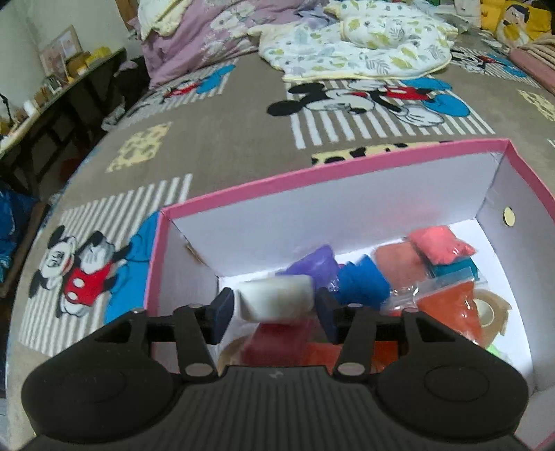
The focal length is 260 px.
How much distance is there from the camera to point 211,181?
35.0cm

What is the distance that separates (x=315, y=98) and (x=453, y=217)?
1.101ft

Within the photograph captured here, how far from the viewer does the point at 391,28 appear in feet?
1.46

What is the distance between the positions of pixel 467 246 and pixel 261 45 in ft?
2.59

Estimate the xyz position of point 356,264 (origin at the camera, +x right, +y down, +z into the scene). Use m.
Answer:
(0.062, 0.026, 0.190)

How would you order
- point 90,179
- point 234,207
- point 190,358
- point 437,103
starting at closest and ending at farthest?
point 190,358 → point 234,207 → point 437,103 → point 90,179

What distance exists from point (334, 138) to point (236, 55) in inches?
25.50

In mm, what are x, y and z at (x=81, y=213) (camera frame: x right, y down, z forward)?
(-371, -33, 397)

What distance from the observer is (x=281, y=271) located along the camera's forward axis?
23.2cm

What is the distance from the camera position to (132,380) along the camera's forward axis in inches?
1.96

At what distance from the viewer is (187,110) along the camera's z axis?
1.761ft

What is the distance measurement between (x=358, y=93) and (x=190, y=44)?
67.1 centimetres

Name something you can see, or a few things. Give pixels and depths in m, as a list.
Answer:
- pink box (348, 169): 0.156 m
- tape roll (486, 312): 0.138 m
- white charger block (276, 302): 0.142 m

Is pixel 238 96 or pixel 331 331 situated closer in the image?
pixel 331 331

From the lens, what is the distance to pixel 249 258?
0.22m

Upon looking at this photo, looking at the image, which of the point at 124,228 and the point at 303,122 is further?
the point at 303,122

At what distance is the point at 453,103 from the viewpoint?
0.35 m

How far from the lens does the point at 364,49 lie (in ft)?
1.60
